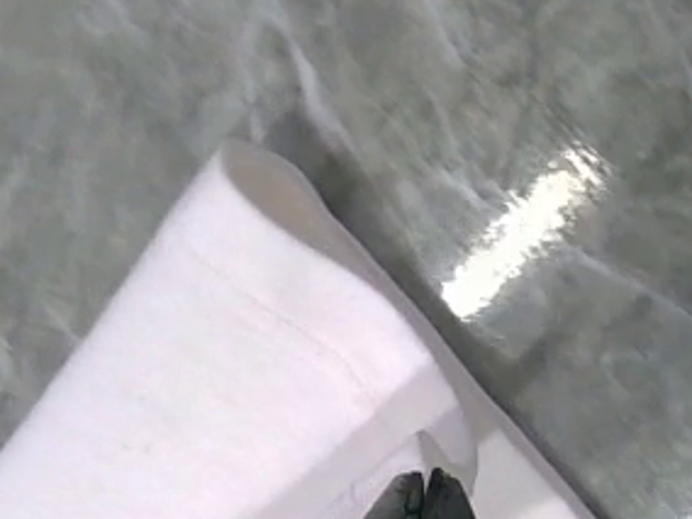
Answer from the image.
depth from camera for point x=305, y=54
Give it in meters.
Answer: 0.192
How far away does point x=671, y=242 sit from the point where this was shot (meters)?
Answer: 0.164
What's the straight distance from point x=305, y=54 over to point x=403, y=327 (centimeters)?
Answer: 5.6
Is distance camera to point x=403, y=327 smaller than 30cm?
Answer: Yes.
